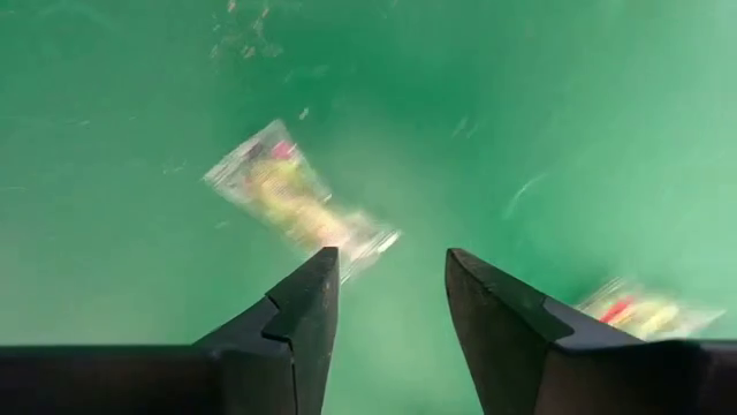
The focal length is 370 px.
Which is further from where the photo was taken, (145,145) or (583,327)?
(145,145)

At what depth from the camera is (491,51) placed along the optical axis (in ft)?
0.473

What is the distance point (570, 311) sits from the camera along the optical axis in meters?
0.068

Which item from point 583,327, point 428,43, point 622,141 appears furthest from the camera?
point 622,141

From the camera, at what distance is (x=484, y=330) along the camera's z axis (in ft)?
0.265

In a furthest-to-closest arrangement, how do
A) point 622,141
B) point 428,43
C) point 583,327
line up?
1. point 622,141
2. point 428,43
3. point 583,327

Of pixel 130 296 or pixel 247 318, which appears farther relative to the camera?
pixel 130 296

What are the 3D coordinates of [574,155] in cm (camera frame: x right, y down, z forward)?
(9.2, -2.2, 16.4)

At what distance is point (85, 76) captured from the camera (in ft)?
0.454

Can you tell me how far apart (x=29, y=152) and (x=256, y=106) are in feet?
0.307

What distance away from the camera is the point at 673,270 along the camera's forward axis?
0.194 m

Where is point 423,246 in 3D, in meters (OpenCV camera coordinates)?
(0.027, 0.019, 0.179)

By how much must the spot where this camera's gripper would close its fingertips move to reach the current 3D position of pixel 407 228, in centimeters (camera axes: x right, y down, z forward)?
(0.8, -0.8, 6.5)

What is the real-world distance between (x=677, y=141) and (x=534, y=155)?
2.57 inches

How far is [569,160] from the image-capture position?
0.165 m

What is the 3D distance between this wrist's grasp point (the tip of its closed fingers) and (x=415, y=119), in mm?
70

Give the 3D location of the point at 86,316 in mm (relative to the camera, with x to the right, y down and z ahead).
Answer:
(-138, 55, 184)

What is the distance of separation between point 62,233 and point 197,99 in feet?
0.294

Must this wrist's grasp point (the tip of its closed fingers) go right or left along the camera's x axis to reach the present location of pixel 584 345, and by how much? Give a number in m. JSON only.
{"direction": "right", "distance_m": 0.023}

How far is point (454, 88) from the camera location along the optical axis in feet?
0.490

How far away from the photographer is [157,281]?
6.99 inches

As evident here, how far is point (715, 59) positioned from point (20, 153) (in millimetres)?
284

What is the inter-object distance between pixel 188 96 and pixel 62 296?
0.121 metres

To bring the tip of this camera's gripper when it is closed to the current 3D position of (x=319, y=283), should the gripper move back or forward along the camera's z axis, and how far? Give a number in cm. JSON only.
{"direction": "back", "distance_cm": 2.8}

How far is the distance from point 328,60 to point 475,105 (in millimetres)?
61

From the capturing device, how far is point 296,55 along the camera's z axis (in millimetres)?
140

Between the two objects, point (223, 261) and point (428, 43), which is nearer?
point (428, 43)
